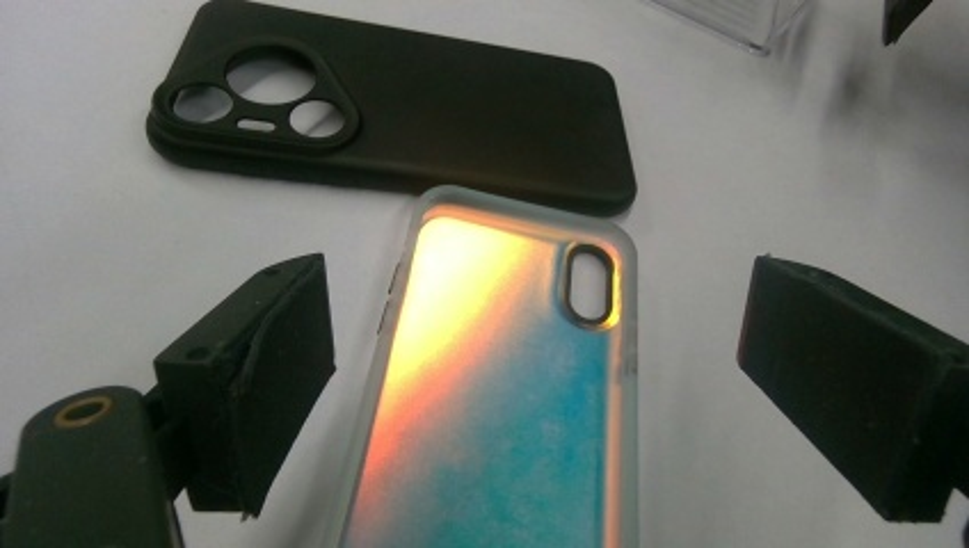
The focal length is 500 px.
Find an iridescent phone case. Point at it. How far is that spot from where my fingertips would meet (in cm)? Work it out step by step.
Where the fingertips would meet: pixel (528, 283), depth ~ 11.2 cm
Iridescent phone case: pixel (492, 464), depth ~ 13.3 cm
Ahead = object depth - fingertip depth = 13.3 - 11.2 = 2.1 cm
Right of the fingertips ~ -0.8 cm
Down from the fingertips ~ 4.9 cm
Straight-line distance = sqrt(ahead**2 + right**2 + down**2) = sqrt(2.1**2 + (-0.8)**2 + 4.9**2) = 5.4 cm
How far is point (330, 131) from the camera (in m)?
0.166
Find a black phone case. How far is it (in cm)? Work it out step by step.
Position in the image: (490, 119)
Edges: (168, 76), (626, 145)
Size in pixels = sqrt((626 - 168)**2 + (145 - 76)**2) = 463 px
Real size ~ 16.0 cm
Distance from the camera = focal length * real size / size in pixels = 500 * 16.0 / 463 = 17.3 cm
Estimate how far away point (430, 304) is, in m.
0.151
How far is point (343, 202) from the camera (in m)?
0.163
